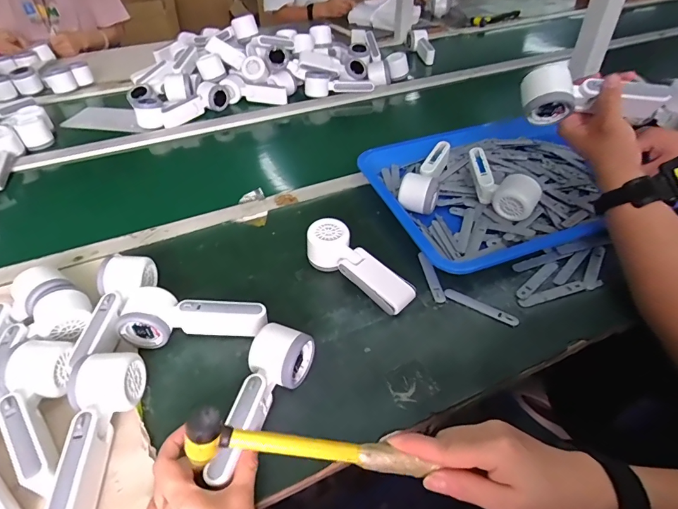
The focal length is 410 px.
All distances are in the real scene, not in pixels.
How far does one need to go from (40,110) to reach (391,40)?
1063 mm

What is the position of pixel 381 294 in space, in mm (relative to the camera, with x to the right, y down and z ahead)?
(53, 51, 523)

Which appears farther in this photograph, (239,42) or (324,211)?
(239,42)

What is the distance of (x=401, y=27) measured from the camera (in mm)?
1359

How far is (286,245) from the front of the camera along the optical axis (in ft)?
2.058

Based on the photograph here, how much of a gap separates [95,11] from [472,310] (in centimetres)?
173.3

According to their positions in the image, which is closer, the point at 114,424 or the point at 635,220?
the point at 114,424

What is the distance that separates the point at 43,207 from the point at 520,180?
3.053 feet

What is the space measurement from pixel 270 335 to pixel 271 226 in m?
0.255

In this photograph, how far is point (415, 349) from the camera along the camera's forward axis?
484 millimetres

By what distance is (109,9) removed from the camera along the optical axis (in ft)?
4.971

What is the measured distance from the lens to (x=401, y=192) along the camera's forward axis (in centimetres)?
65.1

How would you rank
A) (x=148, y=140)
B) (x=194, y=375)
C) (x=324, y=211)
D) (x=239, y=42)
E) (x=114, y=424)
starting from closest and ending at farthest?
(x=114, y=424) < (x=194, y=375) < (x=324, y=211) < (x=148, y=140) < (x=239, y=42)

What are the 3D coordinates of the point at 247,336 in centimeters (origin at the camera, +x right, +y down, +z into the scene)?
(-11.1, 10.0, 50.1)

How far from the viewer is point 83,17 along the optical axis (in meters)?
1.497

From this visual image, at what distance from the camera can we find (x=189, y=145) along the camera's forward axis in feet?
3.359

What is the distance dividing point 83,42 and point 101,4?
0.177 metres

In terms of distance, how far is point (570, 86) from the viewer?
1.685ft

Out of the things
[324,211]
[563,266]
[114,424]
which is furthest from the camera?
[324,211]

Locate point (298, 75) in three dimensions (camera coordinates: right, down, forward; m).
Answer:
(-0.104, -0.458, 1.053)

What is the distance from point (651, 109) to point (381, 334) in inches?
17.86

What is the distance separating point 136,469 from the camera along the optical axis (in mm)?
395

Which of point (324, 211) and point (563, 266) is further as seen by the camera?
point (324, 211)
